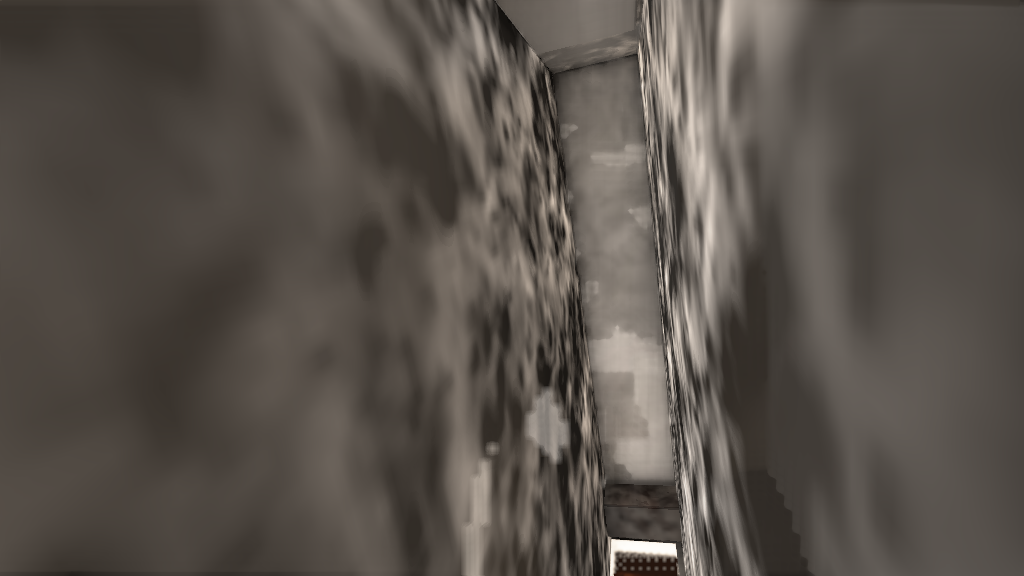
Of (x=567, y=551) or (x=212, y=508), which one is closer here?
(x=212, y=508)

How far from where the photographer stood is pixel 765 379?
0.085 m

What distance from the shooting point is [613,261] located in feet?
1.648

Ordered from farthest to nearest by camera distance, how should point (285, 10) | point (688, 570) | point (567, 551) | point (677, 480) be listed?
point (677, 480) → point (688, 570) → point (567, 551) → point (285, 10)

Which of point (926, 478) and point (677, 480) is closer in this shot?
point (926, 478)

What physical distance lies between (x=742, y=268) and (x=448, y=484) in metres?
0.113

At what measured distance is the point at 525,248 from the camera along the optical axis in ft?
0.911

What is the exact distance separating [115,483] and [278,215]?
5.0 cm

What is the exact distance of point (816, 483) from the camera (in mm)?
64

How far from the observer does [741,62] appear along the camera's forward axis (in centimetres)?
8.1

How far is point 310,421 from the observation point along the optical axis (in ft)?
0.291

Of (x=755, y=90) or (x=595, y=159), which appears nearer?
(x=755, y=90)

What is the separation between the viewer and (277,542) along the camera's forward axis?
0.257ft

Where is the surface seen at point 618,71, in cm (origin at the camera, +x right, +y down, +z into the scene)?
(11.2, -22.8, 44.9)

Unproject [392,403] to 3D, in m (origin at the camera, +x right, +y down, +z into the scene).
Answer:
(-0.033, 0.032, 0.118)

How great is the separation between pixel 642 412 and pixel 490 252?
16.35 inches

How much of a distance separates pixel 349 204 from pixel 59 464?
0.072 metres

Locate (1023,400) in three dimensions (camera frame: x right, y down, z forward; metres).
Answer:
(0.032, 0.007, 0.027)

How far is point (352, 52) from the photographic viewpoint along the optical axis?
0.377 feet

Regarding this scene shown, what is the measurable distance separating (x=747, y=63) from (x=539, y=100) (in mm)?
325

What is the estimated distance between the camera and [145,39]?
0.212 ft

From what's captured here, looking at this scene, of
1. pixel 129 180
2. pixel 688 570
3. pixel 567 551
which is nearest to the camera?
pixel 129 180

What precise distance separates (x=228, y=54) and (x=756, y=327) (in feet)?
0.376
